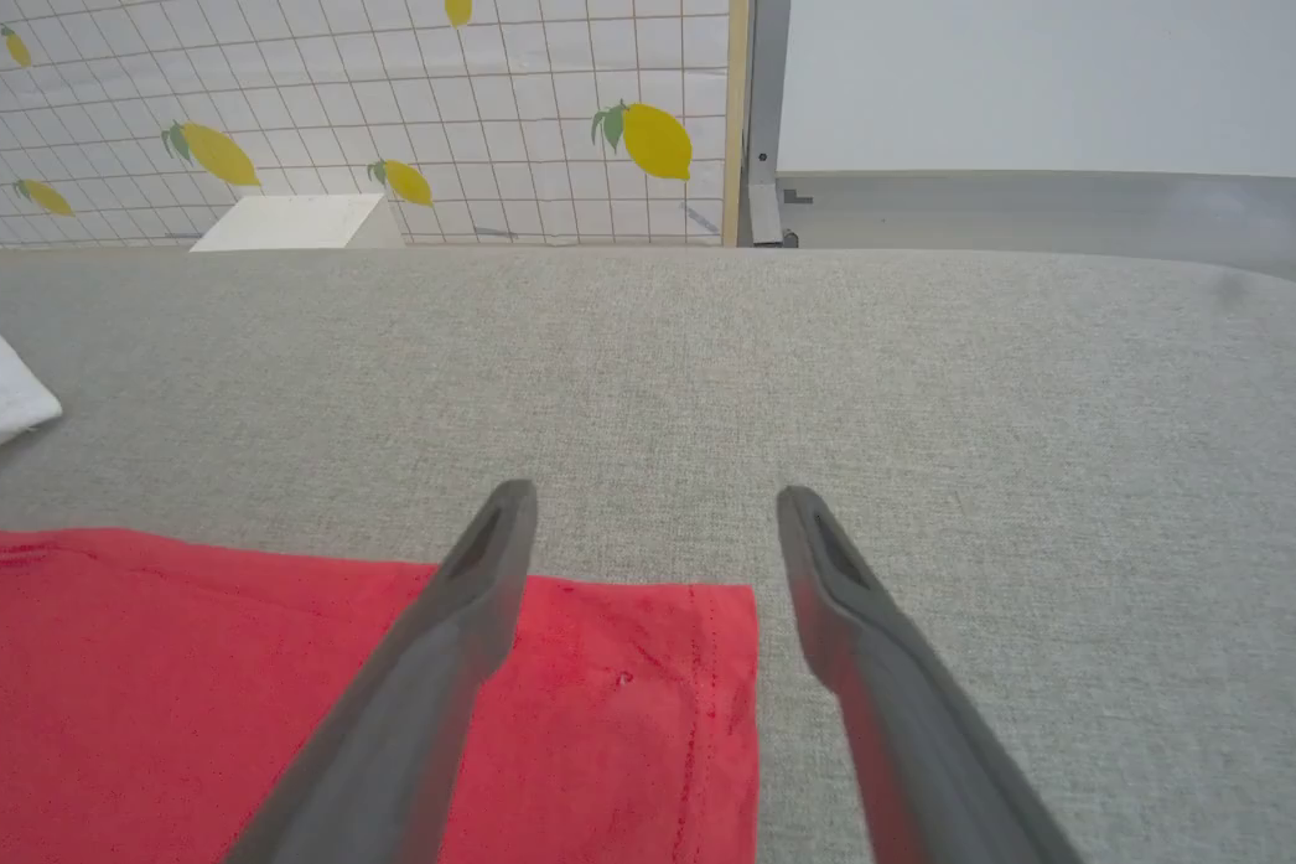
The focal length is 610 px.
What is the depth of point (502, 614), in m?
0.089
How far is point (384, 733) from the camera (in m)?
0.065
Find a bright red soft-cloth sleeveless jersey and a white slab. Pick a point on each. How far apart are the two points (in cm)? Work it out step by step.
Bright red soft-cloth sleeveless jersey: pixel (98, 673), depth ≈ 16.5 cm
White slab: pixel (274, 221), depth ≈ 79.6 cm
Difference across the image ≈ 48.7 cm
Depth difference = 79.6 − 16.5 = 63.1 cm
Distance = √(difference across the image² + depth difference²) = √(48.7² + 63.1²) = 79.7 cm
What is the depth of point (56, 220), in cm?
91.1
